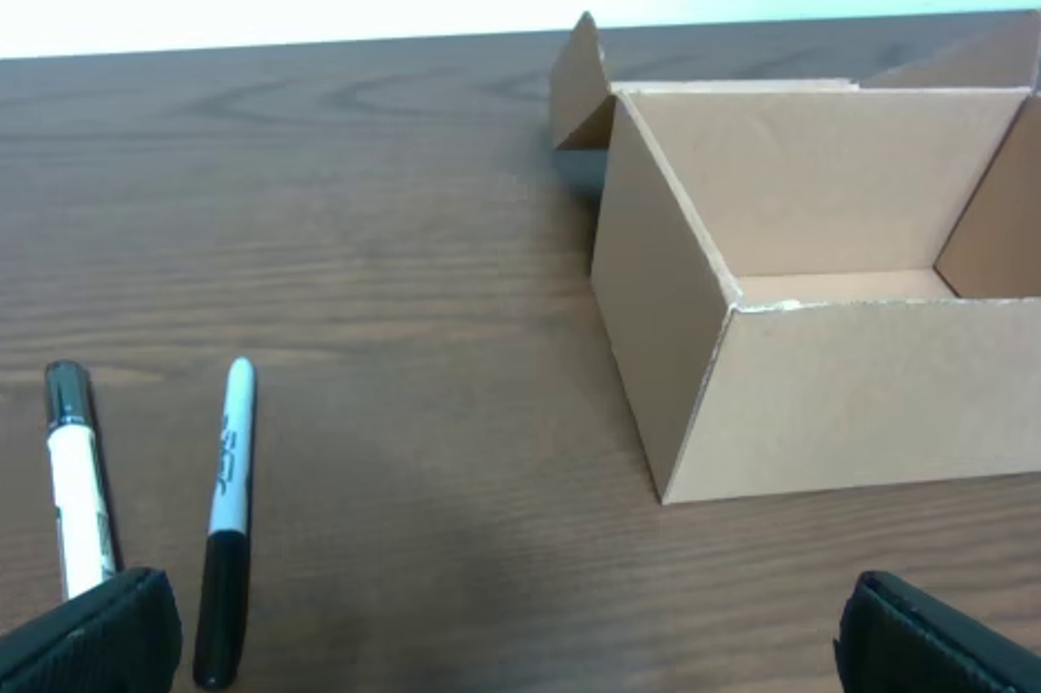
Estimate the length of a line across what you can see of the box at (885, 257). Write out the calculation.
Real size ≈ 17.2 cm
Opposite edges: (871, 81), (904, 480)
Size in pixels = √((904 - 871)² + (480 - 81)²) = 400 px
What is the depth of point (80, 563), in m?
0.227
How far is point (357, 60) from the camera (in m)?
0.541
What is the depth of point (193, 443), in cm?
28.1
